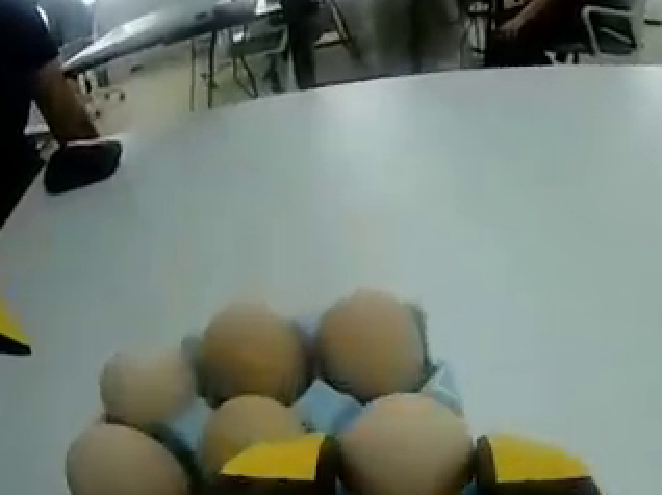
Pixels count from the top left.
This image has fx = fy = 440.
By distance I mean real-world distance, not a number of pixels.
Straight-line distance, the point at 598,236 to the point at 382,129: twenty-three centimetres.
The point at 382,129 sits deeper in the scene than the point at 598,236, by fifteen centimetres.
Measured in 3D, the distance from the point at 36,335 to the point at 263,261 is seventeen centimetres.
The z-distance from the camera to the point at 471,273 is twenty-four centimetres.
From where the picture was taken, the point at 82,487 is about twelve centimetres away.
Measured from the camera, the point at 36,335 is twenty-five centimetres away.
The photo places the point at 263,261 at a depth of twenty-eight centimetres.
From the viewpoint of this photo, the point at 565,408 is seventeen centimetres away.
